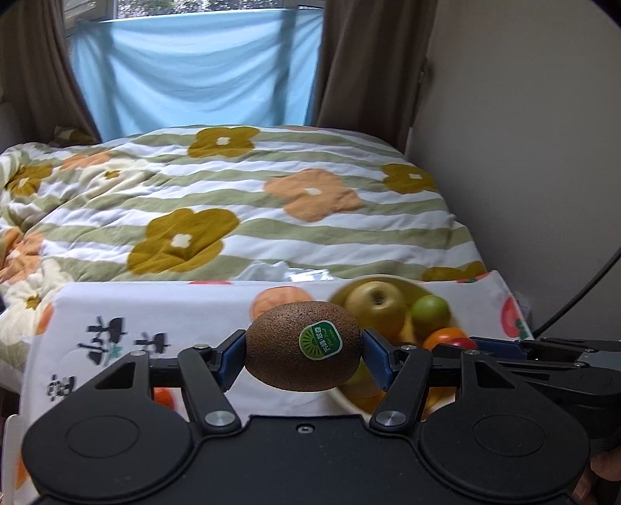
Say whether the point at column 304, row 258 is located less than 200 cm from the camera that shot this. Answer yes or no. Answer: Yes.
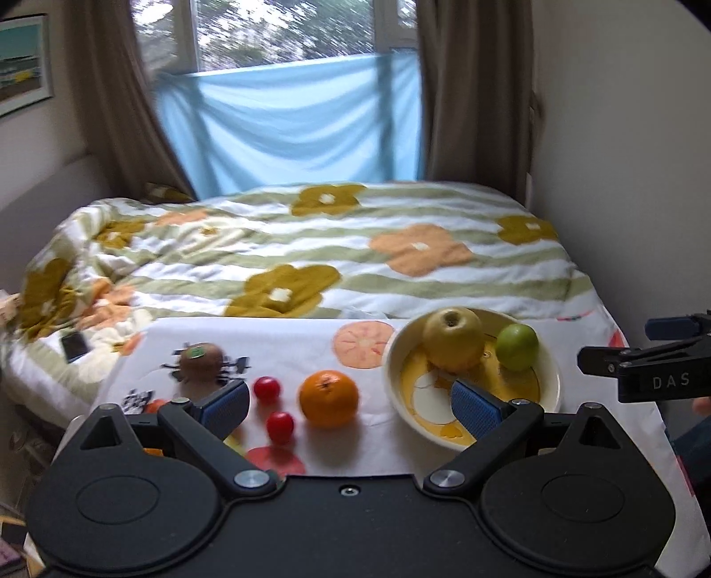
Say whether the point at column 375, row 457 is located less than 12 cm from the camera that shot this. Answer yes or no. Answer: No.
